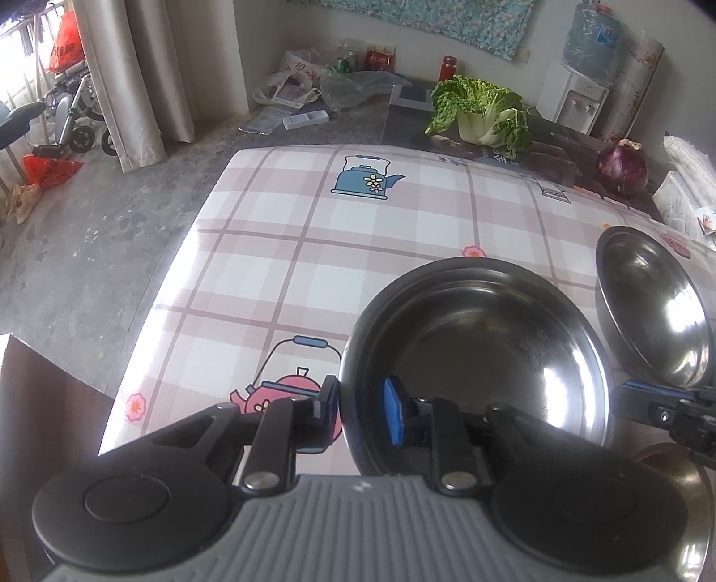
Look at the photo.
How far does the point at <168, 119> lie from the point of view of this shot? [cm] 102.8 centimetres.
Between the point at <161, 321> and the point at <522, 141>, what's the distance? [cm] 47.5 centimetres.
Where along the depth axis is the point at <78, 269>, counting from the camera? [cm] 82.2 centimetres.
Not the pixel distance, the real one: how far is the point at <78, 269> from the point at <168, 119>? [cm] 68.5 centimetres.
